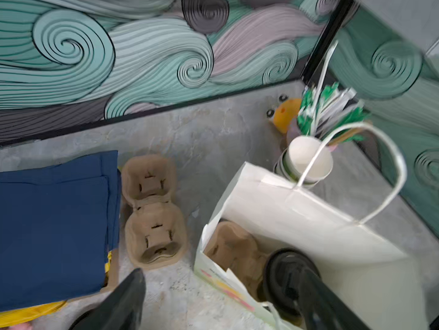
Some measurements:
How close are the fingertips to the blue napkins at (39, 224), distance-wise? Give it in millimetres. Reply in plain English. The blue napkins at (39, 224) sits 425 millimetres from the gripper's fingertips.
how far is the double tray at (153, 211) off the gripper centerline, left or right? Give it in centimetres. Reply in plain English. To be in line with the double tray at (153, 211), the fingertips should slide 13.2 centimetres to the left.
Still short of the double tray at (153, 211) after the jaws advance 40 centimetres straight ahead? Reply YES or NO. NO
